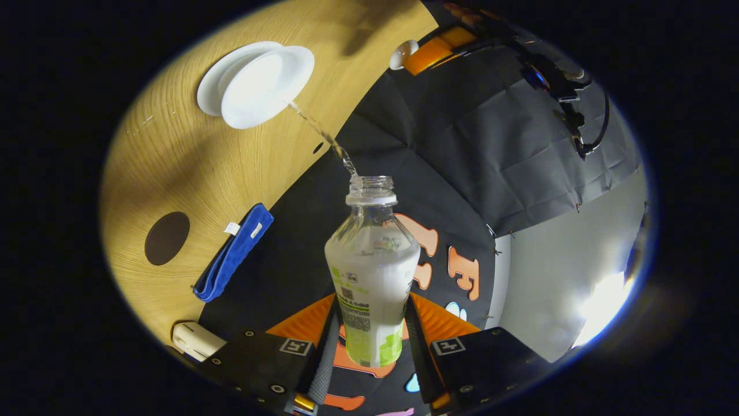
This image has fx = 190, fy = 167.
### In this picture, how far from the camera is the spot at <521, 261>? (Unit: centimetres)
121

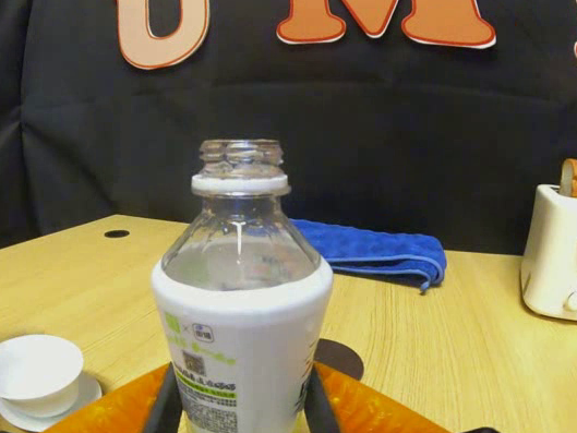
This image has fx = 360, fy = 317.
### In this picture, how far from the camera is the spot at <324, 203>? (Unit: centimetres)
58

